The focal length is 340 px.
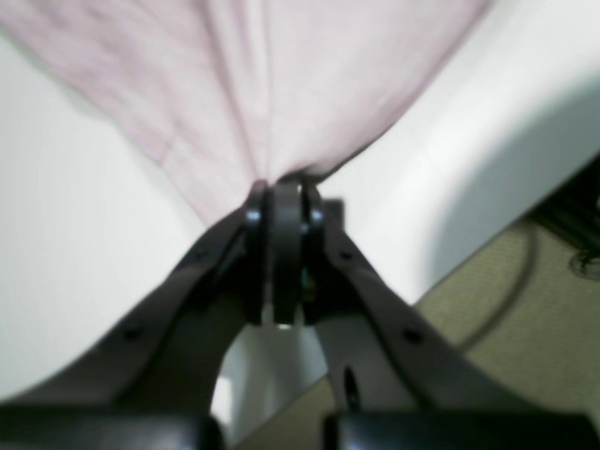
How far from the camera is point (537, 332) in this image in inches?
31.11

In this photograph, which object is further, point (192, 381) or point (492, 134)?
point (492, 134)

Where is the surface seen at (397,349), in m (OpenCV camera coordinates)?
(0.017, 0.022, 0.061)

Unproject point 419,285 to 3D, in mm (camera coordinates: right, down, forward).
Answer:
(49, 25, 142)

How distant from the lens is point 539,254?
2.532 ft

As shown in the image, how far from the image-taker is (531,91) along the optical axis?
0.127 meters

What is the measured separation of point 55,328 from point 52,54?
16.2 centimetres

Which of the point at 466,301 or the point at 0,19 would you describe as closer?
the point at 0,19

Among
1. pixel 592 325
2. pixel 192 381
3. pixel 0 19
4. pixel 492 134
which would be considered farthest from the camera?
pixel 592 325

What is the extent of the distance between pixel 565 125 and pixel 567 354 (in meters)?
0.881

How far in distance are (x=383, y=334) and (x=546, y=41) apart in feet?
0.417

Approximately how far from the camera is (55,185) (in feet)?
0.625

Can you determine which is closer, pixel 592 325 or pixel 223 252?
pixel 223 252

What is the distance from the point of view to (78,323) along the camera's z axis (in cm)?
19.5

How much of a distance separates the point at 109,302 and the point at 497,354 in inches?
35.22

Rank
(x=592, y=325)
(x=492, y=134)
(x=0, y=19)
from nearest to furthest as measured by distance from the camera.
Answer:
(x=492, y=134) < (x=0, y=19) < (x=592, y=325)

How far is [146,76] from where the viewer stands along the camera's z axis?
171 millimetres

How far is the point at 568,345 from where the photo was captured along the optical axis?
2.538ft

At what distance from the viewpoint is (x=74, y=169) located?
185mm

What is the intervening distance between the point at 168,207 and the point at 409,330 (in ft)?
0.461

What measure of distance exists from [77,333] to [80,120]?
125 millimetres

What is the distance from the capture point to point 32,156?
0.193m

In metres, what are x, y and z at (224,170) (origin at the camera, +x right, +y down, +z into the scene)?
(-0.035, -0.025, 0.154)
